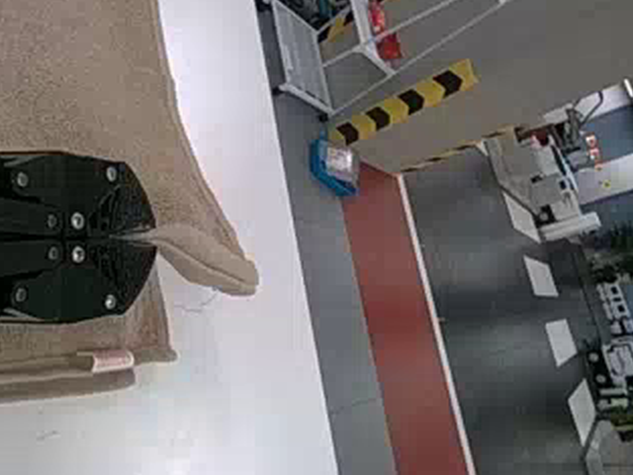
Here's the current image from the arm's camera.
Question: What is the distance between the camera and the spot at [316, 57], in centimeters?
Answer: 242.0 centimeters

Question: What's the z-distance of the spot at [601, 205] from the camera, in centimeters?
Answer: 1220.0 centimeters

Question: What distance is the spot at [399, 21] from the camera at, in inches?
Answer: 88.5 inches

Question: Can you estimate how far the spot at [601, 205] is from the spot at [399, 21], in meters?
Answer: 12.390 meters

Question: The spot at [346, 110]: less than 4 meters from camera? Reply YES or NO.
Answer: YES

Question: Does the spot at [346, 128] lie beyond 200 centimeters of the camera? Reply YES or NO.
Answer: YES

